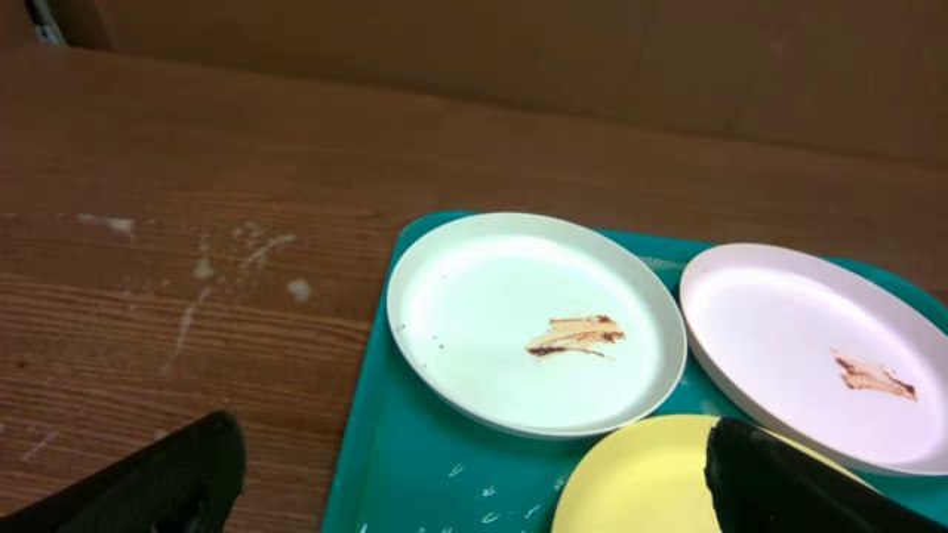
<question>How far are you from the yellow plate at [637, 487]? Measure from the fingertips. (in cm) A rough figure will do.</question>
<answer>17 centimetres</answer>
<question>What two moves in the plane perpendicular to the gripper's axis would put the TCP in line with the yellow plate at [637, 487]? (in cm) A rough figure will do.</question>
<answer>right 8 centimetres; down 12 centimetres</answer>
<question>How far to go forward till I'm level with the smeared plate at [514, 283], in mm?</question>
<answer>229 millimetres</answer>
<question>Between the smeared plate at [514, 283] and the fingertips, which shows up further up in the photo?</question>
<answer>the smeared plate at [514, 283]</answer>
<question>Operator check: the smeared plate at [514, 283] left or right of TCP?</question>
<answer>right</answer>
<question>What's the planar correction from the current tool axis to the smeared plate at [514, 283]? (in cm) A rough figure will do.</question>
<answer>right 3 centimetres; down 9 centimetres</answer>
